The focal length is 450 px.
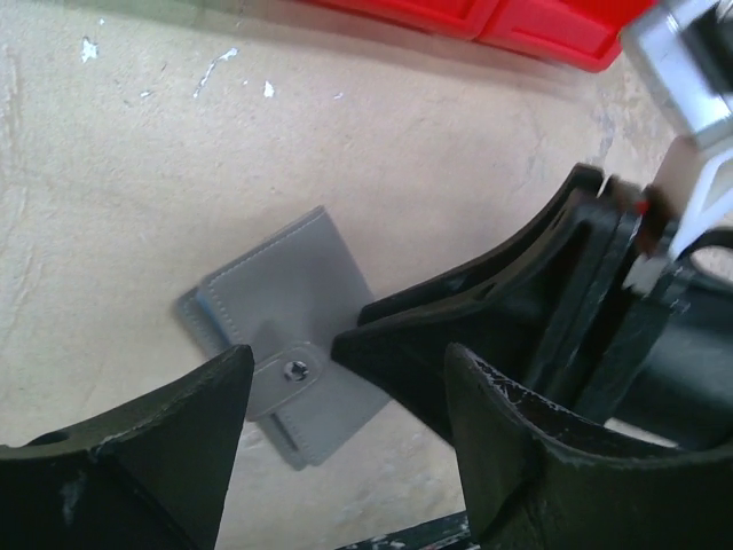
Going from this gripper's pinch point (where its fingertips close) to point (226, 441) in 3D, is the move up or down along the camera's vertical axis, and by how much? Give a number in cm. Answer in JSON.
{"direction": "down", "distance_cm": 1.9}

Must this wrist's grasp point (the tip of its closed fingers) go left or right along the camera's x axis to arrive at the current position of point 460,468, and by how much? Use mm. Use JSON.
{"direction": "right", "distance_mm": 33}

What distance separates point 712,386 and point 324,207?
169 millimetres

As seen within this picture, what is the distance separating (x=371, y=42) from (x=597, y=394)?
202 mm

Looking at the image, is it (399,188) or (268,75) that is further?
(399,188)

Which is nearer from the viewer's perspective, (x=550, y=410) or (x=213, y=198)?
(x=550, y=410)

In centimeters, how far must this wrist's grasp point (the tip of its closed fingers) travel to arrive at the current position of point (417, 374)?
4.0

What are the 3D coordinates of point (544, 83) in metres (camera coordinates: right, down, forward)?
(0.122, -0.139, 0.313)

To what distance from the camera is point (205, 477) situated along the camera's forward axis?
0.338 ft

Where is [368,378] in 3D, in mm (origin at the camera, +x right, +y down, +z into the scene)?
(-2, 42, 189)

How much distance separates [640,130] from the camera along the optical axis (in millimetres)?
385

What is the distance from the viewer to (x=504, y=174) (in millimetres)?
294

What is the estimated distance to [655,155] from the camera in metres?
0.399

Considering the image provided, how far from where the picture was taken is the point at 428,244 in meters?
0.262

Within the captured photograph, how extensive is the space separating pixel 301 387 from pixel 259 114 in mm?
128

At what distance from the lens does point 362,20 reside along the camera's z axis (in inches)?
9.12

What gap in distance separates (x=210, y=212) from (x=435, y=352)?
0.114 m

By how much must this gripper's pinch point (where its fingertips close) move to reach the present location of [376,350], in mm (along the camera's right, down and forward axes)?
(10, 4, 34)

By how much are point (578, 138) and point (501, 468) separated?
1.039ft

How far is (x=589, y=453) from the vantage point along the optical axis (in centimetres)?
6.3

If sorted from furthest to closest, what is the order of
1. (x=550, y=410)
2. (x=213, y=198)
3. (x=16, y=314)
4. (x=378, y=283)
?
(x=378, y=283), (x=213, y=198), (x=16, y=314), (x=550, y=410)

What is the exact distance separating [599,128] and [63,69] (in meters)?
0.352

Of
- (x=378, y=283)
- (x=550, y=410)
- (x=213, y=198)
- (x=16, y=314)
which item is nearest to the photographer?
(x=550, y=410)

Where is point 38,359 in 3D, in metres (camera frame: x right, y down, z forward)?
(-0.125, 0.030, 0.164)

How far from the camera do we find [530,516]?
7.3cm

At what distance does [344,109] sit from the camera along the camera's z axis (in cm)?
22.9

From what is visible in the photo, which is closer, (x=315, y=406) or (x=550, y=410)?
(x=550, y=410)
